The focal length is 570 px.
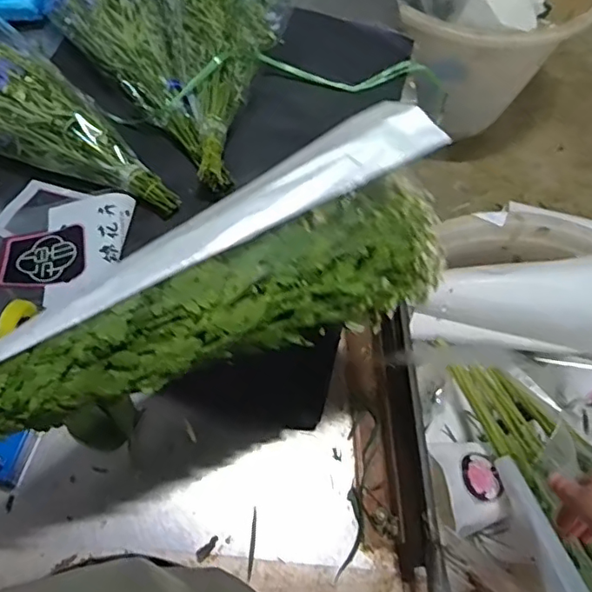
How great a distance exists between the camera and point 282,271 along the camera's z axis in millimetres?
459

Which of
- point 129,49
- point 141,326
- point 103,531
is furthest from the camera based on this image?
point 129,49

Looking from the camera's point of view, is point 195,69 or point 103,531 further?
point 195,69

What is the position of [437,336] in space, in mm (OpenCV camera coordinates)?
(291, 83, 1191)

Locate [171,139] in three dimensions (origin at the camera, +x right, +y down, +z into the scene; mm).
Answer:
(-208, -261, 922)

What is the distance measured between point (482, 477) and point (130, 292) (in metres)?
0.824

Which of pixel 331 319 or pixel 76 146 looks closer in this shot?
pixel 331 319

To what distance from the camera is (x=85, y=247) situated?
777mm

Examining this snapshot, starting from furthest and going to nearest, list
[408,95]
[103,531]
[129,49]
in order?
1. [408,95]
2. [129,49]
3. [103,531]

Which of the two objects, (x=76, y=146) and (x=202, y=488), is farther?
(x=76, y=146)

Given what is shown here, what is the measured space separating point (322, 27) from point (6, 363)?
0.905 meters

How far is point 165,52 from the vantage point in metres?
0.908

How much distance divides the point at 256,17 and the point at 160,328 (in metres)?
0.765

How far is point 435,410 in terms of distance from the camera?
3.846 feet

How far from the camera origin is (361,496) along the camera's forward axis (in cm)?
70.1

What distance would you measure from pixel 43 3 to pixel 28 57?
200 mm

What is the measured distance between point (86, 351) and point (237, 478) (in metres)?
0.339

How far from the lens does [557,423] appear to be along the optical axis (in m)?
1.090

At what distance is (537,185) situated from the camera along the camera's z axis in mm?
1915

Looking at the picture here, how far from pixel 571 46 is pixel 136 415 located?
7.512 feet

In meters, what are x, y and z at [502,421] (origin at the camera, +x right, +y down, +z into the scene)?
(0.412, 0.249, 1.166)

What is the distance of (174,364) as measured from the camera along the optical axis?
450 millimetres

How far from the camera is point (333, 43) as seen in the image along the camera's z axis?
1.061m
